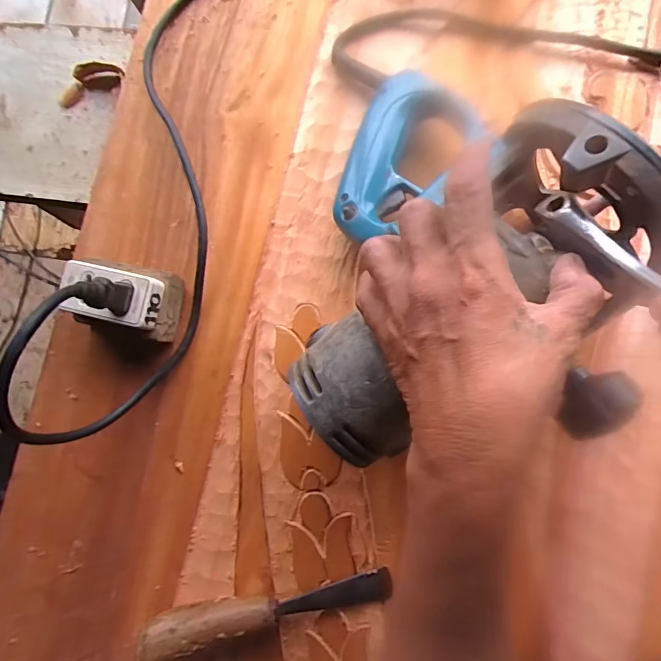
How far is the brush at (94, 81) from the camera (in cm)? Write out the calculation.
Edge pixels: (59, 102), (124, 73)
Real size across the view ≈ 7.5 cm
Apparent size = √((124 − 59)² + (102 − 73)²) = 71 px
Focal length ≈ 420 px
Distance = focal length × real size / apparent size = 420 × 7.5 / 71 = 44.4 cm
